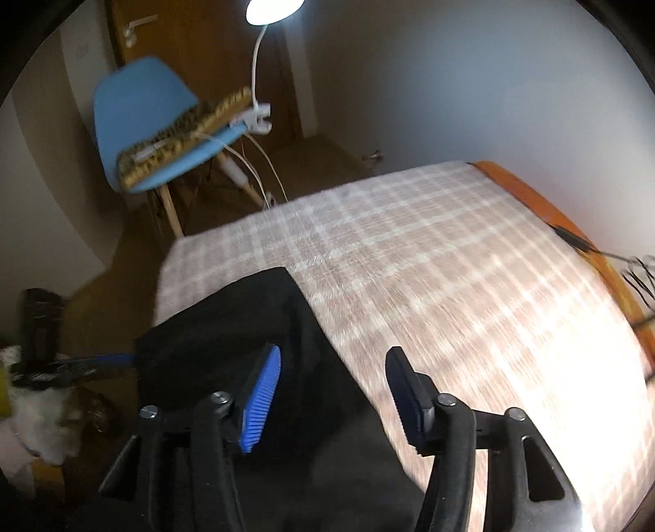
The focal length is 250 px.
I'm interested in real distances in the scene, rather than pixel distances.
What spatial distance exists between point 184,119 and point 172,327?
689mm

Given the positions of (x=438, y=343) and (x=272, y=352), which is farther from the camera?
(x=438, y=343)

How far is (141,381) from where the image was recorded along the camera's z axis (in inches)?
7.96

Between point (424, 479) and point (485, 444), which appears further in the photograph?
point (424, 479)

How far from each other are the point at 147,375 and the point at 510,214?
0.484 m

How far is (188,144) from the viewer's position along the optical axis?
0.448m

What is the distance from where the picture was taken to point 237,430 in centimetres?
6.5

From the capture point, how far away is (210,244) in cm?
31.7

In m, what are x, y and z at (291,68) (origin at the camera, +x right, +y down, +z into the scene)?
(-0.216, -1.114, 0.971)

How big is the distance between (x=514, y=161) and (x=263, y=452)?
0.511 metres

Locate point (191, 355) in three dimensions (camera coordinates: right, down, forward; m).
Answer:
(-0.135, 0.069, 0.212)

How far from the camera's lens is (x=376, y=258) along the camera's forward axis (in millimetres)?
261

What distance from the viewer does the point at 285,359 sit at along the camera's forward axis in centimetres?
20.2

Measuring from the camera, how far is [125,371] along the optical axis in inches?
24.52

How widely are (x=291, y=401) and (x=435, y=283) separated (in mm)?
167

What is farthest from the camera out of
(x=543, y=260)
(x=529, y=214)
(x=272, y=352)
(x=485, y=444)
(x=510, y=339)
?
(x=529, y=214)

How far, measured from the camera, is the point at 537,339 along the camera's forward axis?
181 millimetres

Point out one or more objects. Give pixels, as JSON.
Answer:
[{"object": "clip lamp", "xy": [274, 10]}]
